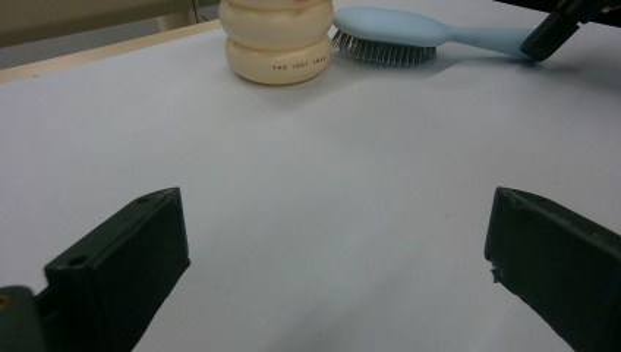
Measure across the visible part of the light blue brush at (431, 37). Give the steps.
True size ≈ 4.1 cm
Endpoints: (428, 63), (433, 21)
Size in pixels = √((433 − 428)² + (63 − 21)²) = 42 px
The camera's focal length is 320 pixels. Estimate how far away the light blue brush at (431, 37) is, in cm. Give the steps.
Depth = focal length × true size / size in pixels = 320 × 4.1 / 42 = 31.2 cm
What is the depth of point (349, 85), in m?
0.302
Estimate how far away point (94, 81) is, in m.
0.300
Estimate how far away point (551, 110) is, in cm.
27.6
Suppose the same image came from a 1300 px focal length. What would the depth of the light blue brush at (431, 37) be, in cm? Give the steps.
Depth = focal length × true size / size in pixels = 1300 × 4.1 / 42 = 126.9 cm
